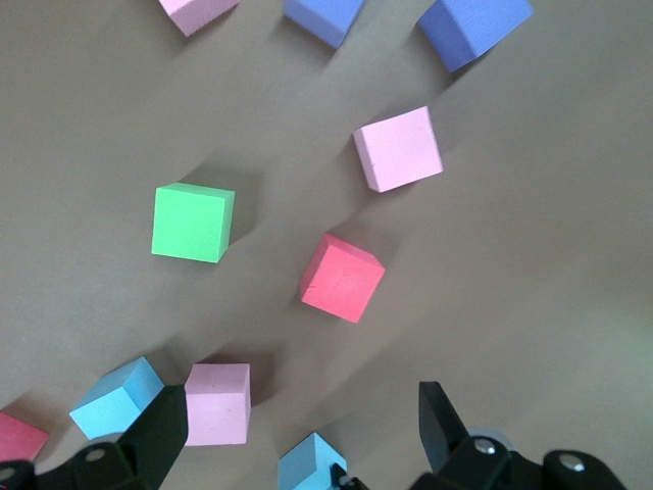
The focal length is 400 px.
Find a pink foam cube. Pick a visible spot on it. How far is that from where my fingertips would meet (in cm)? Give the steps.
Where the fingertips would meet: at (302, 390), depth ~ 16.4 cm
Pink foam cube: at (218, 400), depth ~ 39.5 cm
Ahead = object depth - fingertip depth = 39.5 - 16.4 = 23.1 cm
Right of the fingertips ~ -10.0 cm
Down from the fingertips ~ 9.5 cm
Total distance = sqrt(ahead**2 + right**2 + down**2) = sqrt(23.1**2 + (-10.0)**2 + 9.5**2) = 26.9 cm
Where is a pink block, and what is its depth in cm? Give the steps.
Position in the image: (398, 147)
Edges: (388, 118), (409, 182)
Apparent size = sqrt((409 - 388)**2 + (182 - 118)**2) = 67 px
Physical size ~ 5.9 cm
Distance = focal length * physical size / apparent size = 400 * 5.9 / 67 = 35.2 cm
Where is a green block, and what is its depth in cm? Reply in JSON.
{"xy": [191, 213], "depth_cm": 34.8}
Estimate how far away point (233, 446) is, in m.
0.476
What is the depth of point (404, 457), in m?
0.502
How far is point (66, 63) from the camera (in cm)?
36.7
